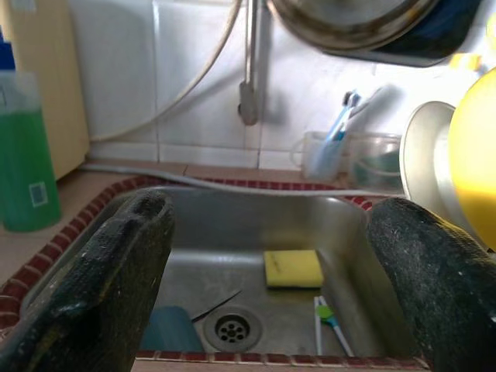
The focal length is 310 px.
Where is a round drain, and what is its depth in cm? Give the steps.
Position in the image: (231, 328)
Edge pixels: (204, 329), (261, 329)
Size in the image = 261 - 204 = 57 px
True size ~ 8.4 cm
Depth = focal length * true size / size in the image = 310 * 8.4 / 57 = 45.7 cm
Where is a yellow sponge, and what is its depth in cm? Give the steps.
Position in the image: (288, 267)
Edge pixels: (265, 268), (320, 268)
Size in the image = 320 - 265 = 55 px
True size ~ 9.4 cm
Depth = focal length * true size / size in the image = 310 * 9.4 / 55 = 53.0 cm
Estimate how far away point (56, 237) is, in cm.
35.0
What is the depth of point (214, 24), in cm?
50.9
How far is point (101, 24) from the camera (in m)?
0.503
